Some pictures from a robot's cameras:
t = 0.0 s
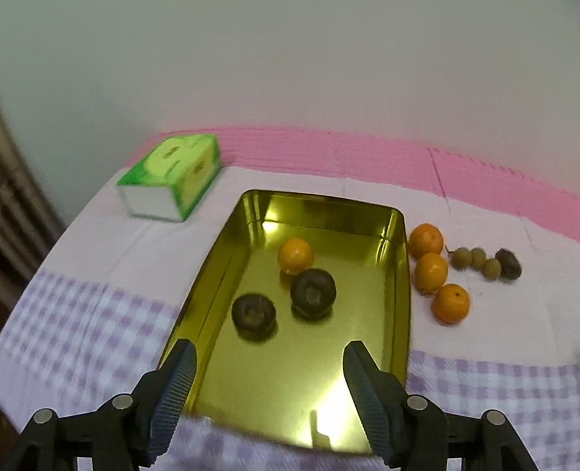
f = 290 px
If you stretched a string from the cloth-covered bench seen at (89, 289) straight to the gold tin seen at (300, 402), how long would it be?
It's about 0.272 m.
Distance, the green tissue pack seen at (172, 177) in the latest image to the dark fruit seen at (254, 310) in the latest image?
Just about 0.194 m.
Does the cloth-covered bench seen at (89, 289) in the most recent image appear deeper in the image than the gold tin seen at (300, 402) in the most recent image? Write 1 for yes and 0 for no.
1
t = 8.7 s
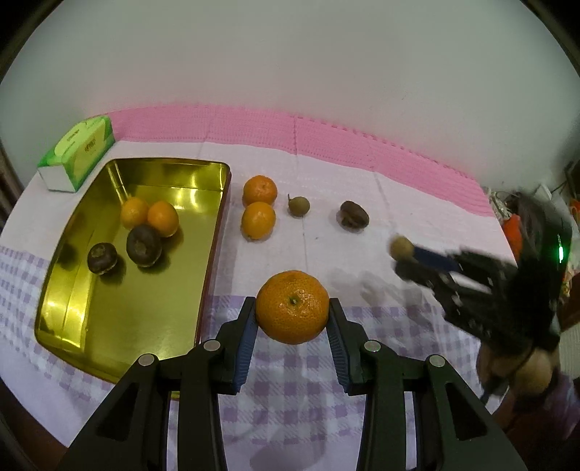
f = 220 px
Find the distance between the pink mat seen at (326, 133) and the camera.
Roughly 0.408 m from the viewpoint.
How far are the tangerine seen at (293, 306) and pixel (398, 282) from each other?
Roughly 0.207 m in a straight line.
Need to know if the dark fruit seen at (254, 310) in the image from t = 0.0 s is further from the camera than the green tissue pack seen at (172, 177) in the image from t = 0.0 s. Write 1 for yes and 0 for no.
0
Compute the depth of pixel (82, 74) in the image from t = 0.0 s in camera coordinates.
0.465 m from the camera.
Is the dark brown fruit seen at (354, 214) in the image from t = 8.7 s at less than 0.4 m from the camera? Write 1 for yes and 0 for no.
1
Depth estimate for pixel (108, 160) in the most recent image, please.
Close to 0.257 m.
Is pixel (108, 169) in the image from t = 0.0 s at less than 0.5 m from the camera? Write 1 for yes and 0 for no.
0
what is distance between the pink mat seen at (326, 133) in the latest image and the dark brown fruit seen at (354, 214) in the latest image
roughly 0.233 m
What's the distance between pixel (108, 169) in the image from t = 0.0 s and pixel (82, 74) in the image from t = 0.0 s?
That's roughly 0.294 m.
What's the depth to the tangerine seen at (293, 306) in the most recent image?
It's roughly 0.097 m from the lens.
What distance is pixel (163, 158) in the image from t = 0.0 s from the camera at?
Somewhere near 0.353 m.
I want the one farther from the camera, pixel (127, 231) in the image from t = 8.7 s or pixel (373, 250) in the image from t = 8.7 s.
That would be pixel (373, 250) in the image from t = 8.7 s.
